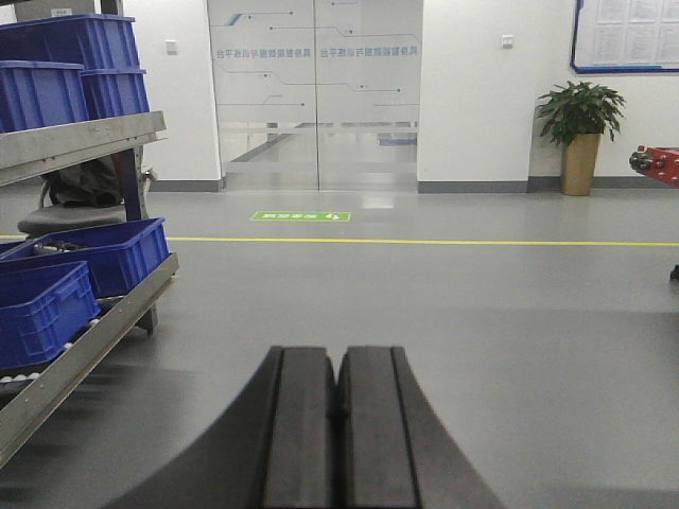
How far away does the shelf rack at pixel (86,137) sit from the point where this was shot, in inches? Close to 53.6 in.
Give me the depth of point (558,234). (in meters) Estimated at 3.299 m.
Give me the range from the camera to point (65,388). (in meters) Somewhere near 1.256 m.
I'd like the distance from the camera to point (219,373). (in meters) The camera is 1.828 m from point (219,373).
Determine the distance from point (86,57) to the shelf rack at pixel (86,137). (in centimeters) Estimated: 32.9 cm.
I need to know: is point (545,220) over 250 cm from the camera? yes
